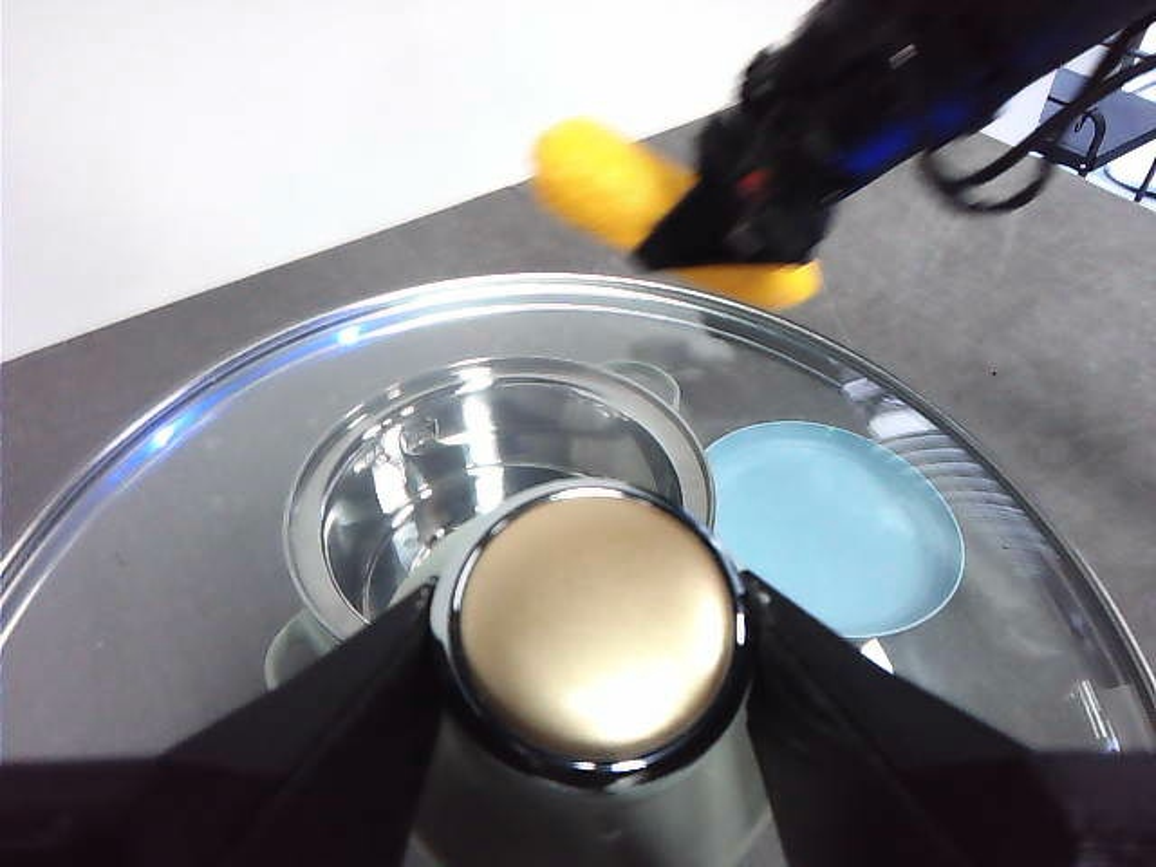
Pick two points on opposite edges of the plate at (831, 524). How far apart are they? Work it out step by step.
Physical span ~ 20.0 cm
Edges: (718, 440), (949, 601)
Span in the image = sqrt((949 - 718)**2 + (601 - 440)**2) = 282 px
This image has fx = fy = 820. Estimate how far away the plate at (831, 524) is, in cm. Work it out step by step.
Depth = focal length * physical span / span in the image = 820 * 20.0 / 282 = 58.2 cm
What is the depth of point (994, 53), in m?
0.279
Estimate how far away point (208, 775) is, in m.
0.069
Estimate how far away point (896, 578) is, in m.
0.569
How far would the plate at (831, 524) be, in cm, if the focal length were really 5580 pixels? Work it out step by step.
Depth = focal length * physical span / span in the image = 5580 * 20.0 / 282 = 395.7 cm
